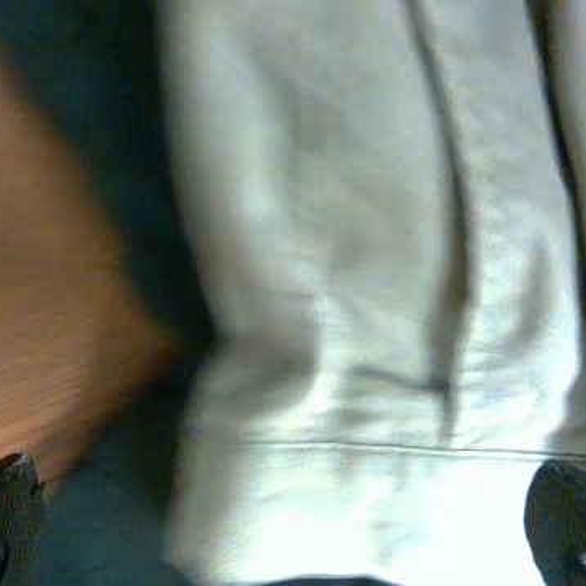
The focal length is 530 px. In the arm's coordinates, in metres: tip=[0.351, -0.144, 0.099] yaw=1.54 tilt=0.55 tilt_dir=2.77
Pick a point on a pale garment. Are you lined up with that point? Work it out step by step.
Pale garment: pixel (420, 293)
Going straight down, the gripper lands at: (232, 413)
Error right in the image: about 0.070 m
Error up in the image: about 0.043 m
Image right, in the arm's axes = (cos(yaw), sin(yaw)) = (cos(1.54), sin(1.54)) = (0.031, 1.000)
Image up, in the arm's axes = (-sin(yaw), cos(yaw)) = (-1.000, 0.031)
Move = error right * image right + error up * image up = 0.070 * (0.031, 1.000) + 0.043 * (-1.000, 0.031) = (-0.041, 0.071) m
Target = tip + move = (0.351, -0.144) + (-0.041, 0.071) = (0.310, -0.073) m
Length of the move = sqrt((-0.041)^2 + 0.071^2) = 0.082 m
Lined up (within 0.02 m)? 0.082 >= 0.02, so no
